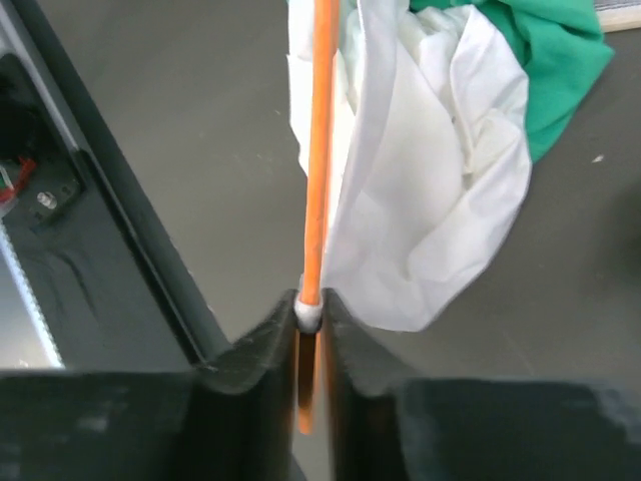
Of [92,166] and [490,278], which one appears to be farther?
[92,166]

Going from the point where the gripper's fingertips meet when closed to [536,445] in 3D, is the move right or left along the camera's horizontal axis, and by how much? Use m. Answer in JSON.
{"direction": "right", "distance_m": 0.021}

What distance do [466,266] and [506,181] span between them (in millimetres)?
59

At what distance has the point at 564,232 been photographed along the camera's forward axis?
0.863 ft

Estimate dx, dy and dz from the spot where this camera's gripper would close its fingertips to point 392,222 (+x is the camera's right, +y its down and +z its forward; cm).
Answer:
(4.8, -3.3, 9.3)

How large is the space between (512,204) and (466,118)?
6.3cm

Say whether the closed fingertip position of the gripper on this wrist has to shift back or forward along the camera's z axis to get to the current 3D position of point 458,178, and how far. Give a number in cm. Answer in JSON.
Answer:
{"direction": "forward", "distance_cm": 10.4}

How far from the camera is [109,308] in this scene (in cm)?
35.5

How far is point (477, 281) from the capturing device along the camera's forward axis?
0.276 meters

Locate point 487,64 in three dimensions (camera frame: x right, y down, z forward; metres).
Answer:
(0.103, -0.111, 0.240)

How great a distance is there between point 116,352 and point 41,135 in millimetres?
232

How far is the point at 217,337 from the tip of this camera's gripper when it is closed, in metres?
0.213

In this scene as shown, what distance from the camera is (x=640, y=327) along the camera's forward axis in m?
0.246

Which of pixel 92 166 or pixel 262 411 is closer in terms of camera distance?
pixel 262 411

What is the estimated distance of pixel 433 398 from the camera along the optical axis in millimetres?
33

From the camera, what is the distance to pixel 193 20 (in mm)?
363

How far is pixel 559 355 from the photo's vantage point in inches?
10.12

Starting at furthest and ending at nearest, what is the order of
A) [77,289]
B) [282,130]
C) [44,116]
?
1. [44,116]
2. [77,289]
3. [282,130]

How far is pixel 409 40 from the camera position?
0.254 metres

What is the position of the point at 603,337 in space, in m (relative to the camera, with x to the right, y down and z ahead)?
(0.183, 0.060, 0.251)

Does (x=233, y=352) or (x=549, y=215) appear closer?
(x=233, y=352)

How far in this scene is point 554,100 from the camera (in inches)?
10.04

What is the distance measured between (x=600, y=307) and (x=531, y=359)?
0.055 metres

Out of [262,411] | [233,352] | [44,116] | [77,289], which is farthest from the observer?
[44,116]

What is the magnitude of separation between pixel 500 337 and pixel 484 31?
7.73 inches

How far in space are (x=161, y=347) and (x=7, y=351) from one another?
0.178 meters

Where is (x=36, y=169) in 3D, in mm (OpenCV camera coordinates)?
(-285, -74, 389)
